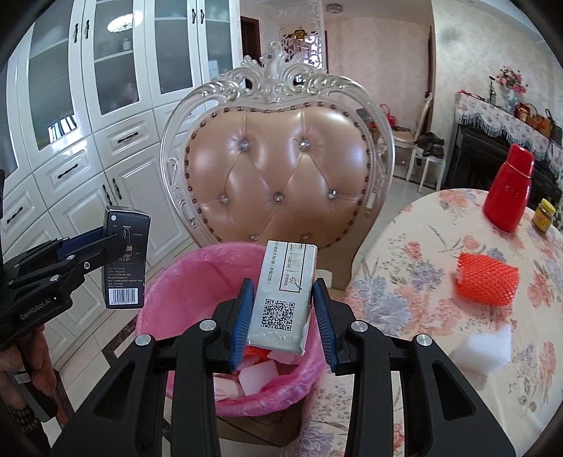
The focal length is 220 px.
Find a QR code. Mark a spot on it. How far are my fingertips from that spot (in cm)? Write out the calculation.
Where the fingertips would meet: at (284, 292), depth ≈ 12.9 cm
QR code: at (278, 315), depth ≈ 11.3 cm
Forward = object depth - fingertip depth = 11.3 - 12.9 = -1.6 cm
Right of the fingertips ≈ -0.4 cm
Down from the fingertips ≈ 0.9 cm
Distance = √(forward² + right² + down²) = √((-1.6)² + (-0.4)² + 0.9²) = 1.9 cm
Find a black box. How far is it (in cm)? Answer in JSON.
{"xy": [125, 260], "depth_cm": 14.1}
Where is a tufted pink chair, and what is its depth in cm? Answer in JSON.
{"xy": [278, 169], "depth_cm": 43.7}
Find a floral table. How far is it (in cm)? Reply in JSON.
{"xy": [440, 253], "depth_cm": 33.0}
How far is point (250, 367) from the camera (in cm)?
31.9
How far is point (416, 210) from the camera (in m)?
0.442
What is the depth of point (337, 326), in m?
0.081
